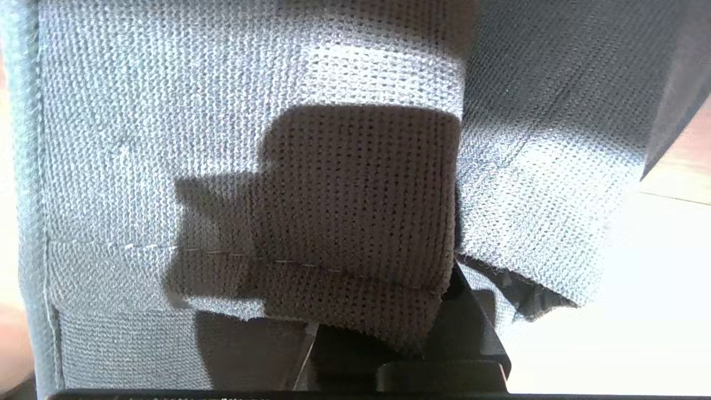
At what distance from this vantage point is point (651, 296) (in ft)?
1.379

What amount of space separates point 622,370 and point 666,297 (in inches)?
4.02

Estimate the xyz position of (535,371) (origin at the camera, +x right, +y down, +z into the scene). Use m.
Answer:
(0.220, 0.212, 0.442)

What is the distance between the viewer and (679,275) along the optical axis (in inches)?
16.35

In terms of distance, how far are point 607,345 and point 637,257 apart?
113mm

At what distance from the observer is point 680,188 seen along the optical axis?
0.406m

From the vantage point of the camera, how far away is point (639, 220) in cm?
41.4

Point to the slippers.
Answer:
[221, 138]

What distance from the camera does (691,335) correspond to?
1.381 feet

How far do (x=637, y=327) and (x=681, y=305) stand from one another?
0.181ft

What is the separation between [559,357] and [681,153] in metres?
0.276

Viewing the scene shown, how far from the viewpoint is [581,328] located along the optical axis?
0.432 m

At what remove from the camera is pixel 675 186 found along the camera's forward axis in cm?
40.6

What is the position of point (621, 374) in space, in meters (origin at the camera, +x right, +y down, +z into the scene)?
(0.321, 0.211, 0.433)

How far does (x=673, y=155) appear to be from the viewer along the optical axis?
40.3 centimetres
